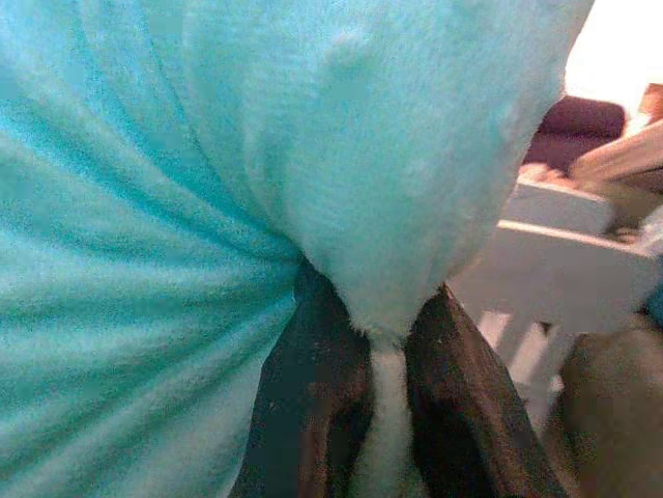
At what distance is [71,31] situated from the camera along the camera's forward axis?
0.082 meters

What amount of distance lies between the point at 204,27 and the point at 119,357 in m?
0.063

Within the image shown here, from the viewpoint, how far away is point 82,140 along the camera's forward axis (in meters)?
0.082

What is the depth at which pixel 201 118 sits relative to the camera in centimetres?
7.6

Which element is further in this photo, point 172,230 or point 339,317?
point 172,230

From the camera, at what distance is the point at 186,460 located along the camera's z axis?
0.088 meters

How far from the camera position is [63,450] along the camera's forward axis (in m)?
0.082

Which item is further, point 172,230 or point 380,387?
point 172,230

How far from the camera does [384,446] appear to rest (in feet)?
0.216

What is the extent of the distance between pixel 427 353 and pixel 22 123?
86mm

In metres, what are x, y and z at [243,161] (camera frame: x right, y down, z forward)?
(-0.016, -0.015, 0.073)

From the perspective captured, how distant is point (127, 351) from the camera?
0.275 feet

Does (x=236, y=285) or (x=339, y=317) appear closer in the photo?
(x=339, y=317)

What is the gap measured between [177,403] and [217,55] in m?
0.069

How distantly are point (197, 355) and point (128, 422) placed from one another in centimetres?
1.8

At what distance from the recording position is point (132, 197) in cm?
8.5

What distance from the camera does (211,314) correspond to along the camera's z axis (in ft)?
0.300

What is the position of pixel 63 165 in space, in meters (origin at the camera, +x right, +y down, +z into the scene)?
(-0.053, -0.016, 0.082)

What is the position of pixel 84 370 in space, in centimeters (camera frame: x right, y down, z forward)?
(-4.8, 2.4, 8.2)

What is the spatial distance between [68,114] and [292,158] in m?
0.050

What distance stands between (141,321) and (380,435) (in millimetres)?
53
